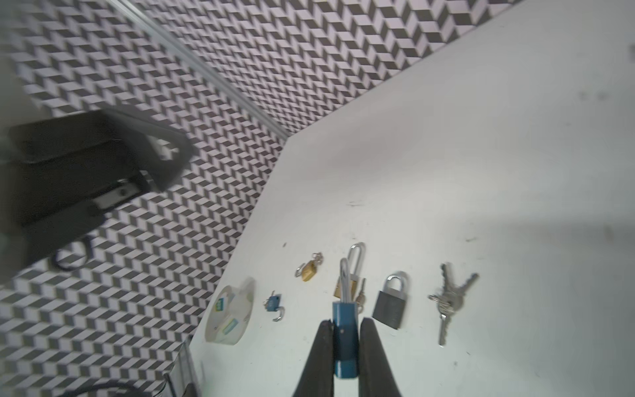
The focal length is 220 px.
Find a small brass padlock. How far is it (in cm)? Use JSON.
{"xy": [307, 269], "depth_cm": 36.5}
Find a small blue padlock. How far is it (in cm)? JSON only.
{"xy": [272, 303], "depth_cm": 39.6}
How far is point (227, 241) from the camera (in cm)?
76.8
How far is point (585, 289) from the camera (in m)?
0.146
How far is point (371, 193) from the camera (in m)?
0.346
